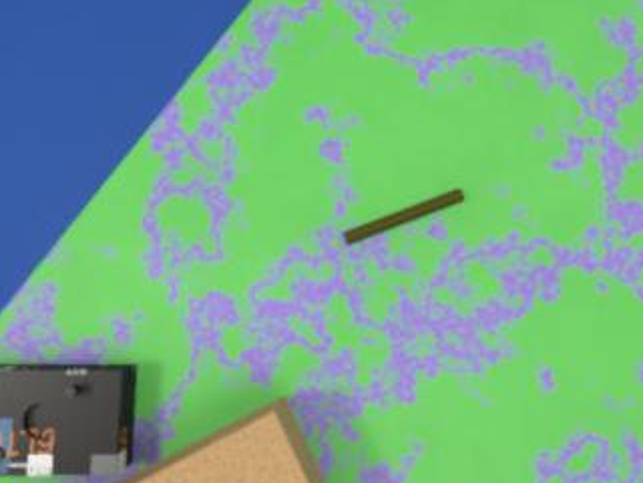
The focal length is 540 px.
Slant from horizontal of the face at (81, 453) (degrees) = 0
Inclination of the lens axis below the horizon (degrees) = 84
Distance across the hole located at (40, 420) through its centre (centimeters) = 1.8
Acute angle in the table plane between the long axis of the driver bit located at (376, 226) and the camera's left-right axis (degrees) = 21
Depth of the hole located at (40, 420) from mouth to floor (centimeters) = 0.4
